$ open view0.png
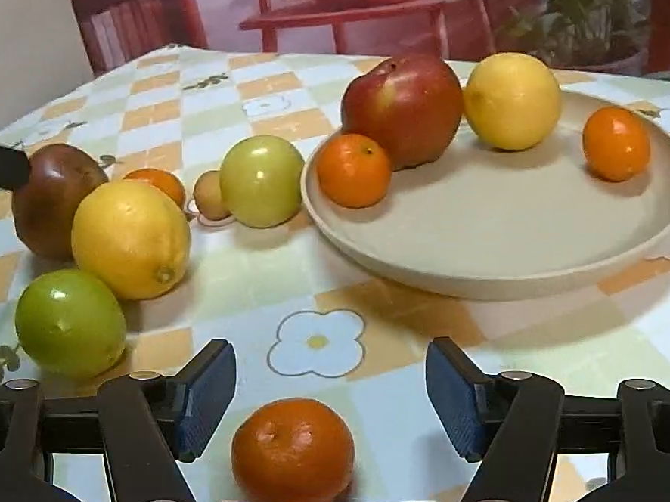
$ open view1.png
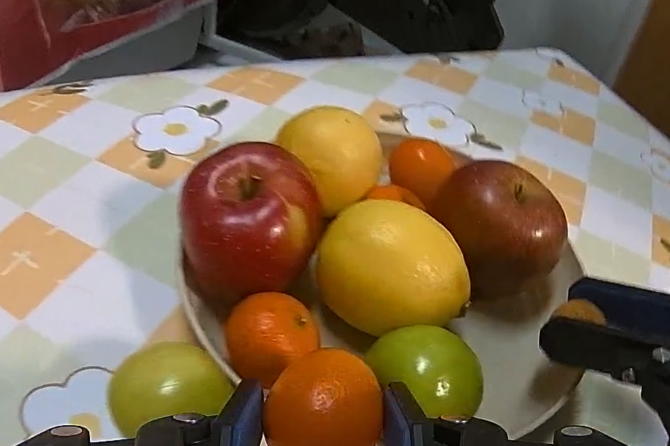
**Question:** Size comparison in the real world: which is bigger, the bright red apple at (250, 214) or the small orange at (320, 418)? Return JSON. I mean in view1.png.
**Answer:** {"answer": "bright red apple"}

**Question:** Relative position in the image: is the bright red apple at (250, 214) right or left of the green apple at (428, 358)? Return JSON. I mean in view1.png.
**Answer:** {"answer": "left"}

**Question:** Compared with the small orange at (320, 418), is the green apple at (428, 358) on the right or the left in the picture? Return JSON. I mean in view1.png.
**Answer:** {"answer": "right"}

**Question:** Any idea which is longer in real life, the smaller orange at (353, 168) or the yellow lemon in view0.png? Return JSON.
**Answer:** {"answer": "yellow lemon"}

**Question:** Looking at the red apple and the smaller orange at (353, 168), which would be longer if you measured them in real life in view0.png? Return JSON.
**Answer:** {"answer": "red apple"}

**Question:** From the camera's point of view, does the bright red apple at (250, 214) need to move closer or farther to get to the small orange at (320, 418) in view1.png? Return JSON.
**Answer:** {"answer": "closer"}

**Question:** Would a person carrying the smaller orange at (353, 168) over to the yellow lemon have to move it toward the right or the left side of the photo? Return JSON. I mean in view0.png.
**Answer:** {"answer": "right"}

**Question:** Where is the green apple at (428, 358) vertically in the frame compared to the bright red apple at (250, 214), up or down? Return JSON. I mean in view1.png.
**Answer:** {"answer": "down"}

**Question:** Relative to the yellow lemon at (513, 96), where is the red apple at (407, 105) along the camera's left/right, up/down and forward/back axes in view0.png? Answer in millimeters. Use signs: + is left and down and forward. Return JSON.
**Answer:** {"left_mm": 57, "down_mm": 8, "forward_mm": -3}

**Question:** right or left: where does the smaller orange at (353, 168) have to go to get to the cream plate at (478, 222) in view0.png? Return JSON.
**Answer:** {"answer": "right"}

